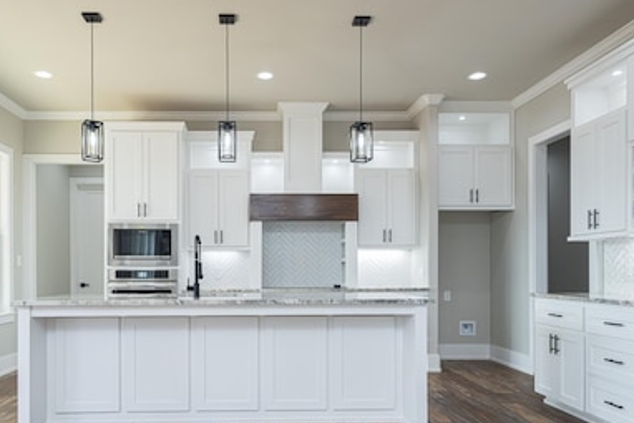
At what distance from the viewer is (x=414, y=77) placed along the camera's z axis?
498 centimetres

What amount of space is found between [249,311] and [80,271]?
4472 mm

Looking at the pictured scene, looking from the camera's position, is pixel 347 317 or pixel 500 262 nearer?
pixel 347 317

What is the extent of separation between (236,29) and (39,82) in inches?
93.8

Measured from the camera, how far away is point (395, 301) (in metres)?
3.18

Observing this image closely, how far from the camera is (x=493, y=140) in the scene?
6.01 meters

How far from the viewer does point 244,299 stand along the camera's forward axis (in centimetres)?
307

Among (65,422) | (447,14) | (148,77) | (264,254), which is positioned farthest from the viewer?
(264,254)

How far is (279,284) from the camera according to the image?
5.60 metres

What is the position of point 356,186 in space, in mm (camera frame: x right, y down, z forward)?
(430, -260, 5596)

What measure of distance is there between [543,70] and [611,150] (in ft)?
4.79

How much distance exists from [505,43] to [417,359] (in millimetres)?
2828

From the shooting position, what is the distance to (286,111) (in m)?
5.55

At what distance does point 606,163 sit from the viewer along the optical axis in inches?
152

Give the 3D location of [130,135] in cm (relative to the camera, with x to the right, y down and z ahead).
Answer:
(-211, -84, 520)

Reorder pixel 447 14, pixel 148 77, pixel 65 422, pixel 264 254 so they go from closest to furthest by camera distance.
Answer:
1. pixel 65 422
2. pixel 447 14
3. pixel 148 77
4. pixel 264 254

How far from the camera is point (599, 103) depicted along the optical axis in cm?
428

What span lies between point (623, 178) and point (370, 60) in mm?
2248

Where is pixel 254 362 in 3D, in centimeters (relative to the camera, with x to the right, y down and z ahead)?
(-46, 110, 324)

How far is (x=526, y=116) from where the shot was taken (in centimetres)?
558

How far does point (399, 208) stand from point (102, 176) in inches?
167

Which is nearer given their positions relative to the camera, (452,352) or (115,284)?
(115,284)

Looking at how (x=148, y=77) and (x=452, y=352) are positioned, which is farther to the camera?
(x=452, y=352)
